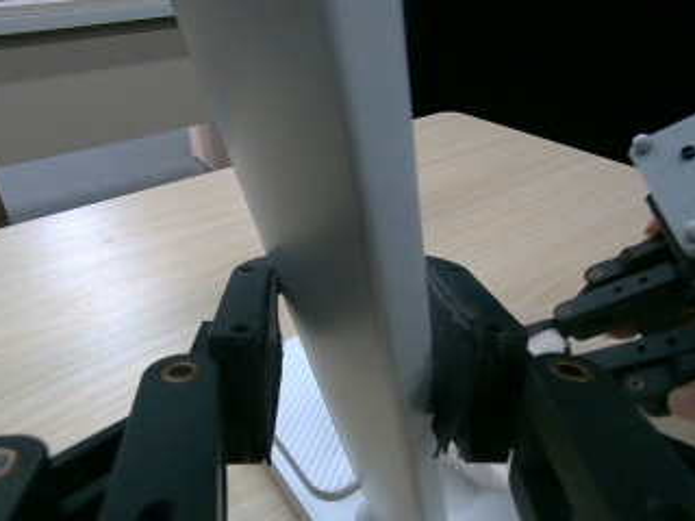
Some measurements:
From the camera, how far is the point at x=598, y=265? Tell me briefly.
The z-distance from the camera to the point at x=598, y=265 is 0.228m.

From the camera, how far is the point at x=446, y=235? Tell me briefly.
The z-distance from the camera to the point at x=446, y=235 is 0.411m.

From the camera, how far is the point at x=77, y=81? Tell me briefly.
The z-distance from the camera to the point at x=77, y=81 is 1.327m.

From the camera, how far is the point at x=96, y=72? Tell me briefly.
The z-distance from the camera to the point at x=96, y=72 is 1.346m.

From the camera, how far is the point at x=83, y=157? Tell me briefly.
The z-distance from the camera to the point at x=83, y=157 is 2.233m.

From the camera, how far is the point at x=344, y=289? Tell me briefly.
The z-distance from the camera to the point at x=344, y=289 is 0.074m.

